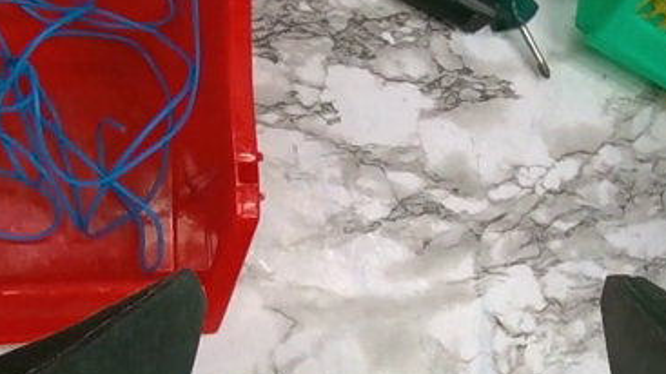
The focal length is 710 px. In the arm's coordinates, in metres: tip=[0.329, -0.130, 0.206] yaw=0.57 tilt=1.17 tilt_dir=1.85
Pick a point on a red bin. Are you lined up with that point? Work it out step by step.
Red bin: at (240, 33)
Spot straight below the gripper: (175, 325)
Offset right in the picture ≈ -0.005 m, after correcting for the viewing angle (in raw pixels, the point is right of the landing spot)
Offset up in the picture ≈ 0.100 m
Picture right, in the arm's axes = (cos(yaw), sin(yaw)) = (cos(0.57), sin(0.57)) = (0.842, 0.540)
Picture up, in the arm's axes = (-sin(yaw), cos(yaw)) = (-0.540, 0.842)
Move = offset right · picture right + offset up · picture up = -0.005 · (0.842, 0.540) + 0.100 · (-0.540, 0.842) = (-0.058, 0.082) m
Target = tip + move = (0.329, -0.130) + (-0.058, 0.082) = (0.271, -0.048) m
Length of the move = √((-0.058)² + 0.082²) = 0.100 m
Lined up (within 0.02 m)? 0.100 ≥ 0.02, so no
